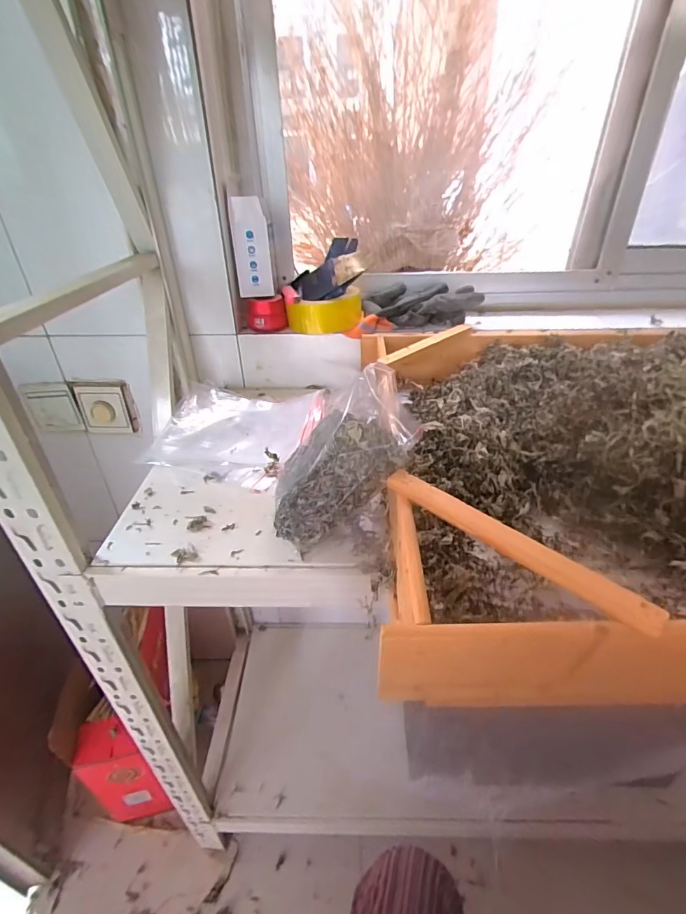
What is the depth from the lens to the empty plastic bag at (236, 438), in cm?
59.8
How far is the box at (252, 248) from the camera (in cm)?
65.4
